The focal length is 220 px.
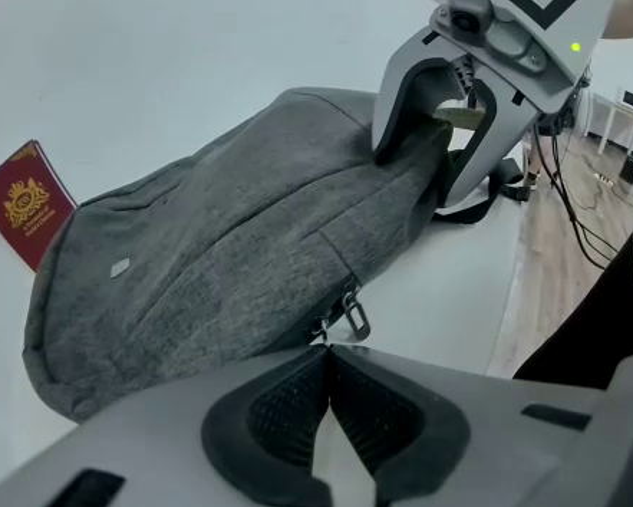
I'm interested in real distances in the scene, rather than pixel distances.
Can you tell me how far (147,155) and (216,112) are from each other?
193 millimetres

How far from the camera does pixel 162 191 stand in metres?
0.258

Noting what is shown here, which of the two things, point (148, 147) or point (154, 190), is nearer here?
point (154, 190)

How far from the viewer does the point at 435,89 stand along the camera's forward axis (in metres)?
0.139

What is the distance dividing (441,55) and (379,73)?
3.279 feet

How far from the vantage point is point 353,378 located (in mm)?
86

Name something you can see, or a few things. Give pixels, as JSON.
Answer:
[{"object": "red booklet", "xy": [23, 204]}]

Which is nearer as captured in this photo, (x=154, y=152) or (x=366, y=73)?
(x=154, y=152)

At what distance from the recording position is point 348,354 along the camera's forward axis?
0.097 m

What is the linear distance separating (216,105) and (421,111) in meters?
0.499

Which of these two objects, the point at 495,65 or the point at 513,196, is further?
the point at 513,196

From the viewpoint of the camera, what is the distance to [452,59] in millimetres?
99

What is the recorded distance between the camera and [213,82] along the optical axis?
0.404 m

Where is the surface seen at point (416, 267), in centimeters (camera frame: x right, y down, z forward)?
(6.9, 1.1, 14.2)

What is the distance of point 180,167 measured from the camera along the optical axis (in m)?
0.282

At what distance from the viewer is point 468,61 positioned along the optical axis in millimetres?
96

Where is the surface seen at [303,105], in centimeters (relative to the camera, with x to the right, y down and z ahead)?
(-1.5, -15.6, 20.1)

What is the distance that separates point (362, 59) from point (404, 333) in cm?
101.9
